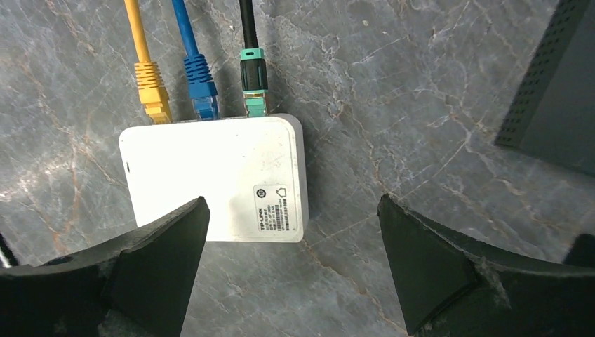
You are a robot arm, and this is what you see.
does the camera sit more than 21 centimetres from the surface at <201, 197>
No.
